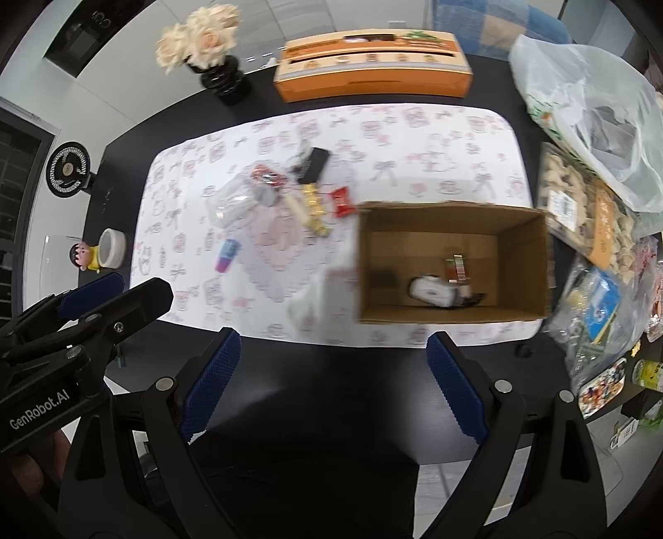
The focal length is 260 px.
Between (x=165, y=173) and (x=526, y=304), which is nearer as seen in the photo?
(x=526, y=304)

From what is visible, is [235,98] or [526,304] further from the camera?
[235,98]

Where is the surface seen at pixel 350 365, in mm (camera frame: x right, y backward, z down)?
(26, -329, 128)

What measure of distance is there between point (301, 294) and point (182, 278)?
234 mm

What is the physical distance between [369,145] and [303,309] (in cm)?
26.1

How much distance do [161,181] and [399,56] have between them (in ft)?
1.697

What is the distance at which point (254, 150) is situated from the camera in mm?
394

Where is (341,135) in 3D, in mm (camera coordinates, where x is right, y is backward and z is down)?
(15, -352, -207)

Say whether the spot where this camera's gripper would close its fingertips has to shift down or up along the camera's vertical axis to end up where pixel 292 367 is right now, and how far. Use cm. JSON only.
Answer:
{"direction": "down", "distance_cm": 10.2}

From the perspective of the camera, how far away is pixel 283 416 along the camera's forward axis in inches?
12.90

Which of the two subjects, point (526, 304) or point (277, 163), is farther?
point (277, 163)

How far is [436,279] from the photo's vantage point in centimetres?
28.9

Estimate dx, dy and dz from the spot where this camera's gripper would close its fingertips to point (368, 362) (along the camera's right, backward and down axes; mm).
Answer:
(49, -194, 87)

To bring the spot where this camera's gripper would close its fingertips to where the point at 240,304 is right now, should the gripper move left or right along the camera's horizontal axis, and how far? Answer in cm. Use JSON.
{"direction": "left", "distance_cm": 14.4}

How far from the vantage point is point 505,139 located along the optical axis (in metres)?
0.298

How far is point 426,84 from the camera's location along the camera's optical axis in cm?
31.1

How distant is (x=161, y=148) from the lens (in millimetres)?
450

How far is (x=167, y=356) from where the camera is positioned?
0.404 metres

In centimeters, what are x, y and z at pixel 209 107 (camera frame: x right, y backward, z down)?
(-26.4, -42.3, -35.3)

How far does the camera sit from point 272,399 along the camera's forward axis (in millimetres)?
338

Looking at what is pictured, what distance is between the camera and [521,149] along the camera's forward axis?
296mm

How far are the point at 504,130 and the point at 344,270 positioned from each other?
1.165 ft

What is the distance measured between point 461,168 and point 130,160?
769 mm

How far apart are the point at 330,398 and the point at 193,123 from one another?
590 millimetres

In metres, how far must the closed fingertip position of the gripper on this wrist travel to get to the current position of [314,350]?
0.228
